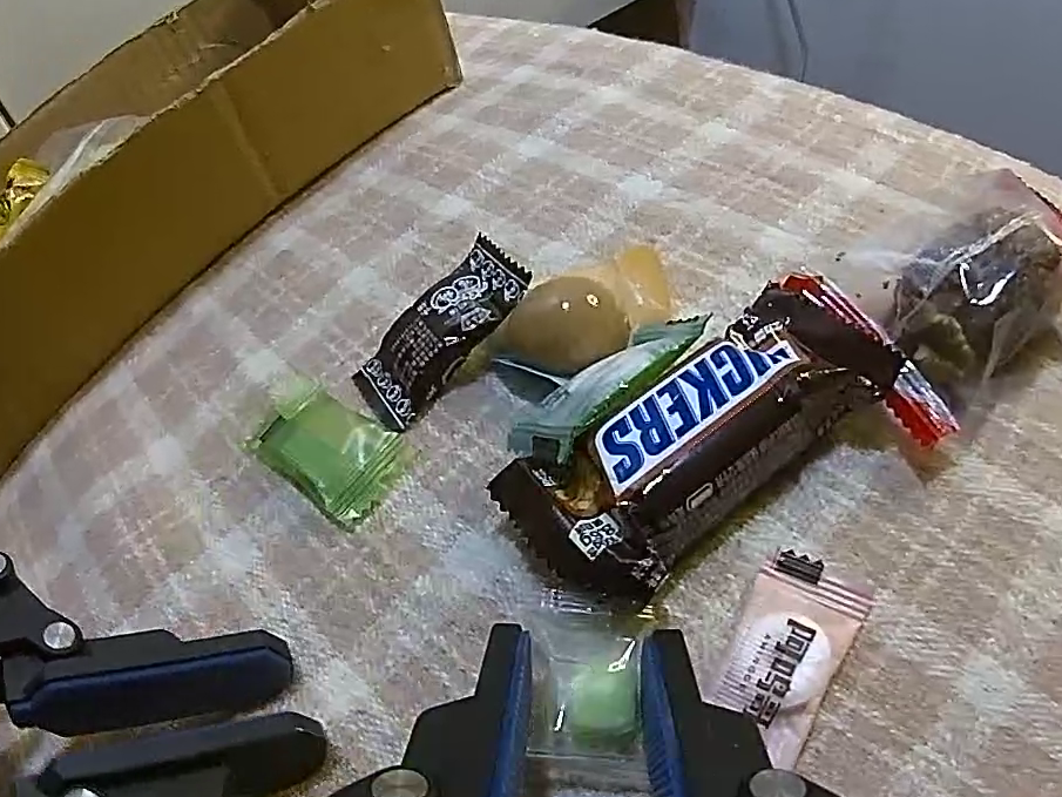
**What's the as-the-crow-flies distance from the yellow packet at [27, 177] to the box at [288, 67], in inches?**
around 4.9 in

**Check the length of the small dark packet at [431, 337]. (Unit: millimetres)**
around 52 mm

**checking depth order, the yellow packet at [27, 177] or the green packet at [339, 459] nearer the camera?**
the green packet

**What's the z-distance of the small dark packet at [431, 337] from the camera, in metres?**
around 0.172 m

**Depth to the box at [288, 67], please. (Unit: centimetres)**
around 20.9 cm

